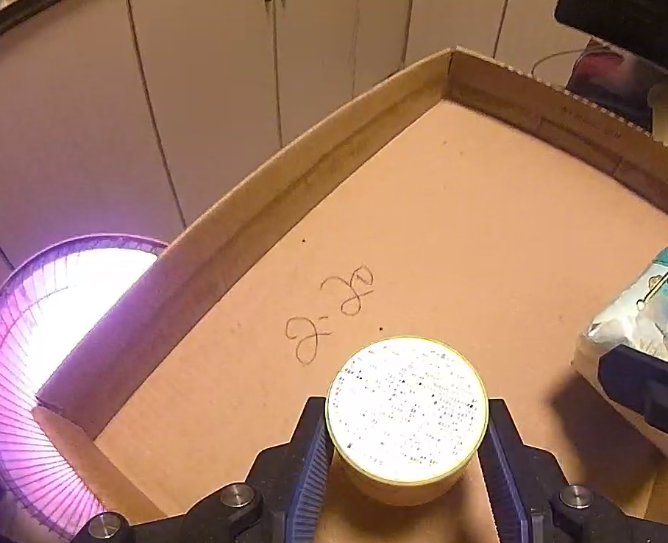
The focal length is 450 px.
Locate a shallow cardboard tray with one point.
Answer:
263,207
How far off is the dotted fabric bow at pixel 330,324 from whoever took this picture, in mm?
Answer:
Dotted fabric bow not found
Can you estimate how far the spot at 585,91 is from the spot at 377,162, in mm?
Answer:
226 mm
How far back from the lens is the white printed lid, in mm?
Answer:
104 mm
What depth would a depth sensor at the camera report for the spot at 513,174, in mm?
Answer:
238 mm
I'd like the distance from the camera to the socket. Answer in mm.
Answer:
Not found
